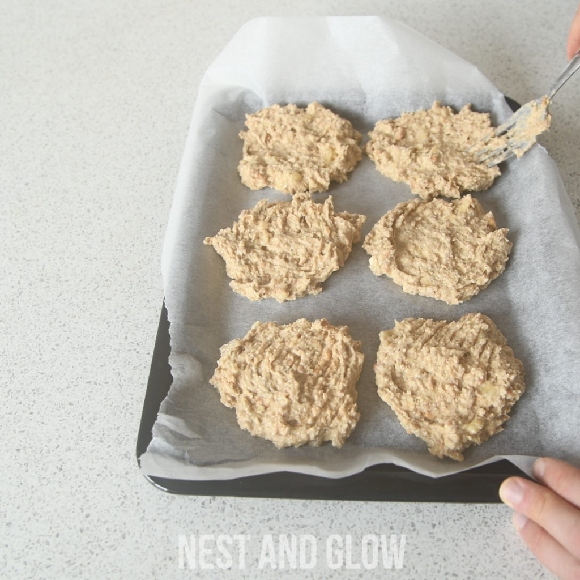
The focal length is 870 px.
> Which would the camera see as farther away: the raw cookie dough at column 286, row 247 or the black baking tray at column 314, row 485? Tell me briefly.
Looks like the raw cookie dough.
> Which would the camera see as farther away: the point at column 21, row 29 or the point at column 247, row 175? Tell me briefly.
Looks like the point at column 21, row 29.
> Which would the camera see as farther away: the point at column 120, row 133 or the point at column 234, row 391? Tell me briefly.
Looks like the point at column 120, row 133.
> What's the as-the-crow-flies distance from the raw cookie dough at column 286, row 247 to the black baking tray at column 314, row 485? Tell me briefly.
Around 16.5 cm.
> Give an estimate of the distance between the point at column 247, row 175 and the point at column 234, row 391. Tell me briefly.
They're about 16.8 cm apart.
